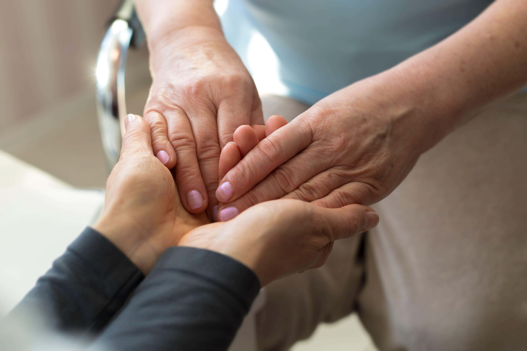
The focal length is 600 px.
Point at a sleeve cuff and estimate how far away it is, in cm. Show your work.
Position in the image: (213, 270)
Edges: (164, 252), (259, 288)
Size in pixels = √((259 − 164)² + (288 − 252)²) = 102 px
Actual size ≈ 8.0 cm
Distance from the camera = focal length × actual size / size in pixels = 600 × 8.0 / 102 = 47.1 cm
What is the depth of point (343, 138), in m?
0.623
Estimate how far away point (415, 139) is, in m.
0.654
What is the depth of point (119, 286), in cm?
50.0
